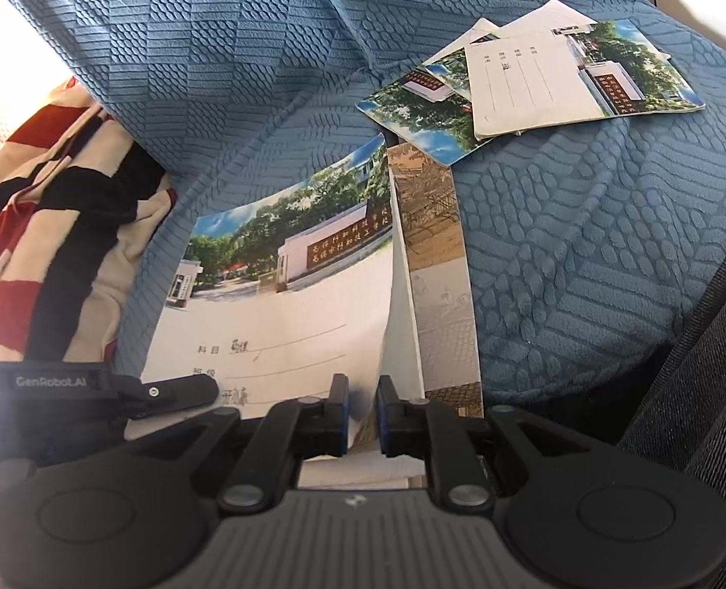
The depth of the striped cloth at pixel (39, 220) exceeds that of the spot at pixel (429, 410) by 264 mm.
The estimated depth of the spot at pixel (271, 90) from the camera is 419 mm.
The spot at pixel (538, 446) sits 73 mm from the camera.
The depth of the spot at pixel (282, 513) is 52 mm.
